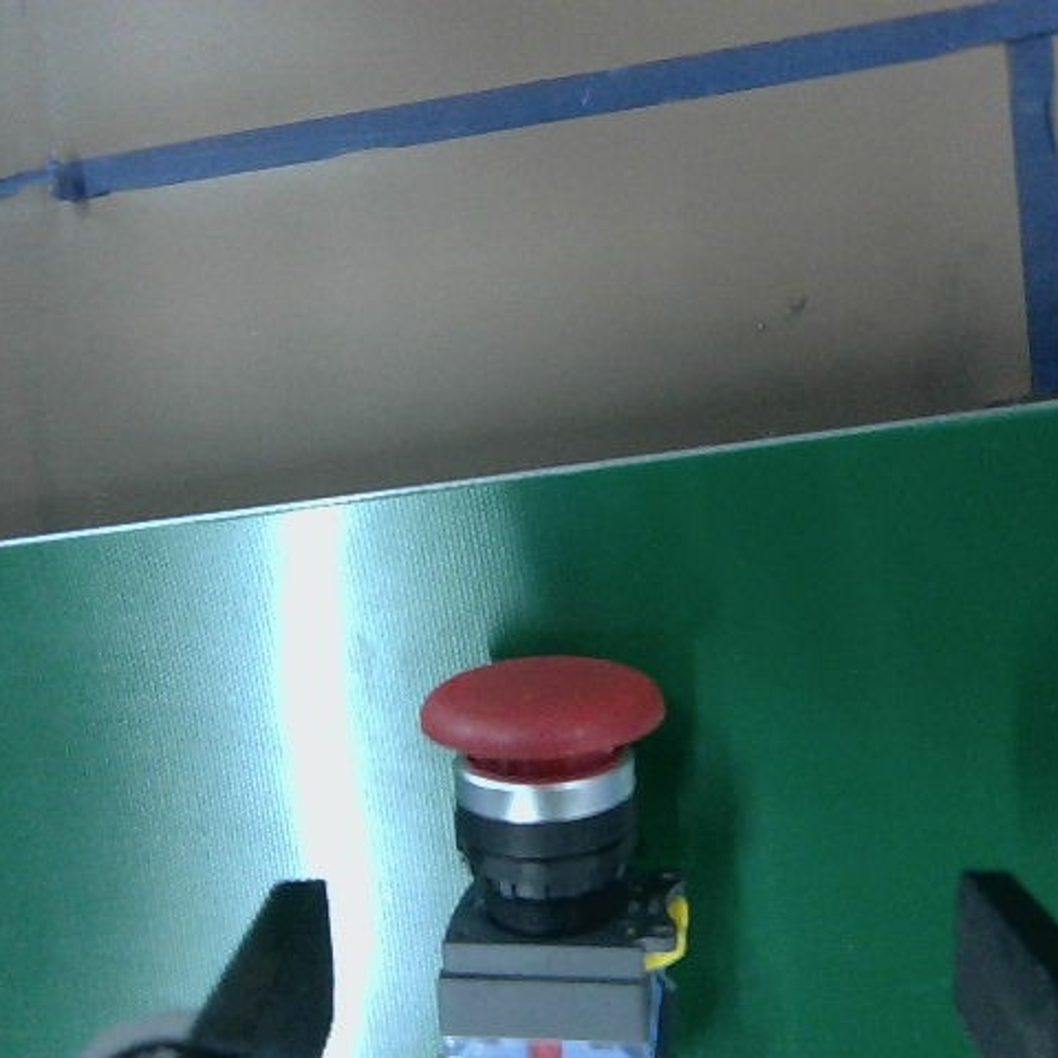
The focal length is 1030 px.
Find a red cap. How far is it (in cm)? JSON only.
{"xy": [530, 717], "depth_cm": 16.2}
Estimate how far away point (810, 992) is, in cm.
17.9
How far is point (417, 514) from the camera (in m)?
0.18
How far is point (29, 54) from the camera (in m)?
0.27
